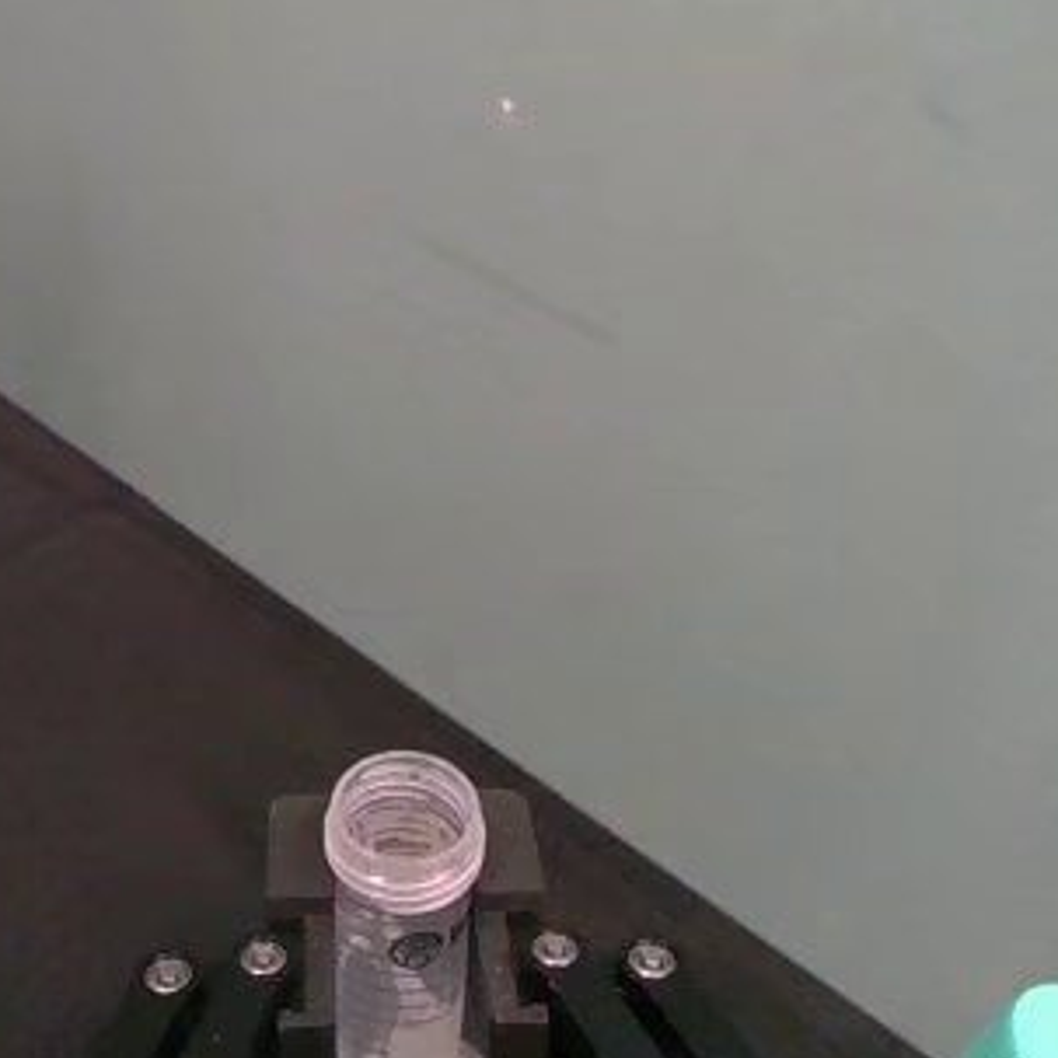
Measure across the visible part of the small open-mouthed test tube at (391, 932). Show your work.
Actual size: about 1.4 cm
Opposite edges: (336, 932), (469, 932)
Apparent size = 469 - 336 = 133 px
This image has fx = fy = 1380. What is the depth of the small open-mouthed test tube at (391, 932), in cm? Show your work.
Depth = focal length * actual size / apparent size = 1380 * 1.4 / 133 = 14.5 cm
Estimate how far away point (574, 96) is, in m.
0.684
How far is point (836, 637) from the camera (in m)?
0.694
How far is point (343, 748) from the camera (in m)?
0.374
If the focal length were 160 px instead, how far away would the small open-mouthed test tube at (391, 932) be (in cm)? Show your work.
Depth = focal length * actual size / apparent size = 160 * 1.4 / 133 = 1.7 cm
